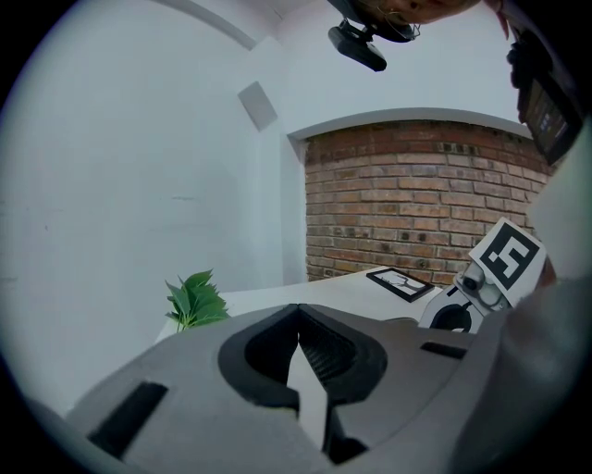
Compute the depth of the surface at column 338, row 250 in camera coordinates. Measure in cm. 73.2 centimeters
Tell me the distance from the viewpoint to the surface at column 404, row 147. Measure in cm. 48.6 centimeters
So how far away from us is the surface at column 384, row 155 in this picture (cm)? 54.4 centimeters
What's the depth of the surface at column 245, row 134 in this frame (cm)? 60.1 centimeters
